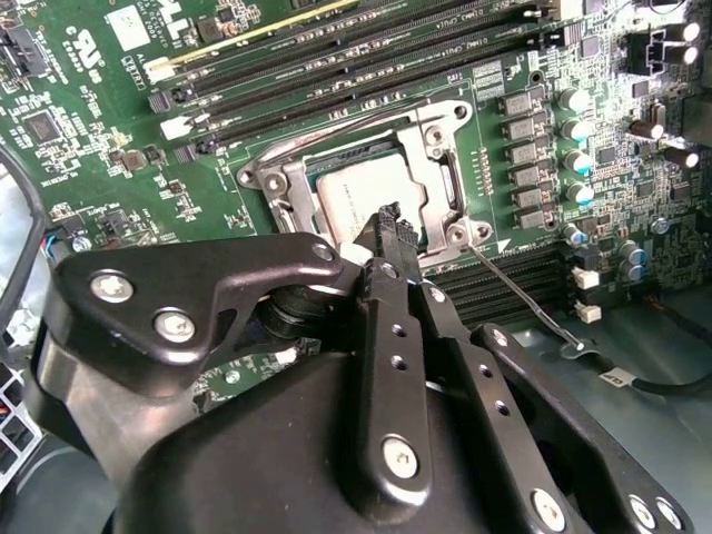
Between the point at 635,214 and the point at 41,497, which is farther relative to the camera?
the point at 41,497

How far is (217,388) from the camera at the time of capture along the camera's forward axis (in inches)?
9.73

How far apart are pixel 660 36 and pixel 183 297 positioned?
0.190 metres

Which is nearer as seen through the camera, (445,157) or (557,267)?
(445,157)

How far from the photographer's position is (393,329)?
0.314ft

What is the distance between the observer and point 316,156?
185 millimetres

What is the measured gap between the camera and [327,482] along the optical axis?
0.064m

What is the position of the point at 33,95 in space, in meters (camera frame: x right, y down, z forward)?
(-0.129, -0.068, 0.175)

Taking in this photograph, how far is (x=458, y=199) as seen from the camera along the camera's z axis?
0.192 metres

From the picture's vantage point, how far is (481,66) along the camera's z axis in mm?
172

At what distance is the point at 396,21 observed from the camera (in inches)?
6.44

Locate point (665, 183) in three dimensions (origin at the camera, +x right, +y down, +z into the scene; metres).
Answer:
(0.140, -0.037, 0.196)

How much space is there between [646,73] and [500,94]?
5.4 centimetres

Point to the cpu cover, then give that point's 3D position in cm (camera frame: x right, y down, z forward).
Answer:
[433, 144], at (3.2, -4.9, 17.9)

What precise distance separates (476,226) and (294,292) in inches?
4.75

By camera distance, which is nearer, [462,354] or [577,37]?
[462,354]

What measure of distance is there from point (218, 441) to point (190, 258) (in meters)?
0.039

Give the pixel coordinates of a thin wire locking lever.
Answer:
[523, 294]

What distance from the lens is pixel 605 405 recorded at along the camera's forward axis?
186 millimetres
